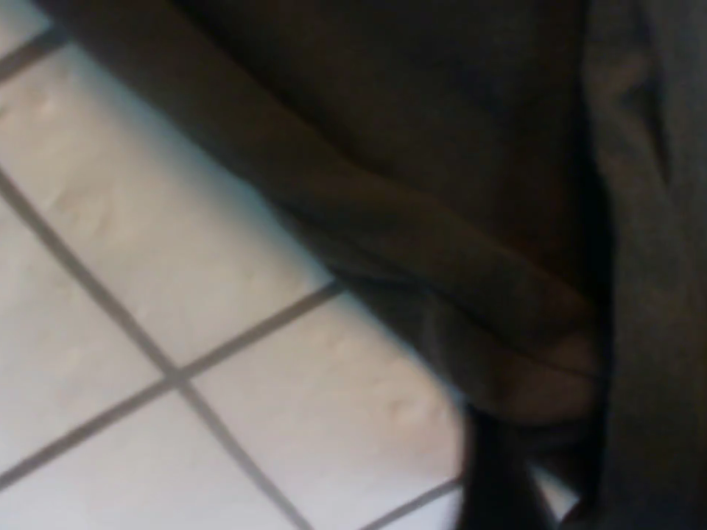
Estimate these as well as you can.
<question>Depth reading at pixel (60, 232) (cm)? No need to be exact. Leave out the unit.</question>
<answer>9</answer>
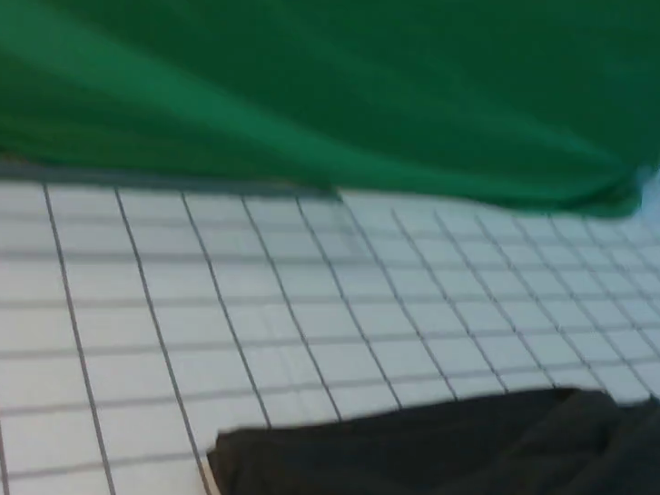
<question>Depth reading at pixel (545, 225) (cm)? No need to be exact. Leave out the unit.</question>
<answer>79</answer>
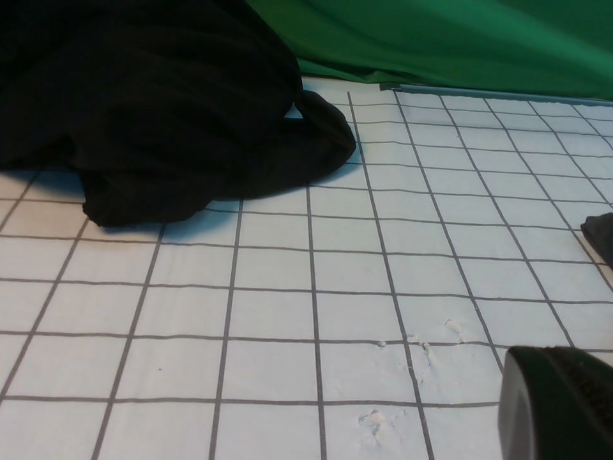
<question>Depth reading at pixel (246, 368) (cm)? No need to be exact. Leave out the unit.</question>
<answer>29</answer>
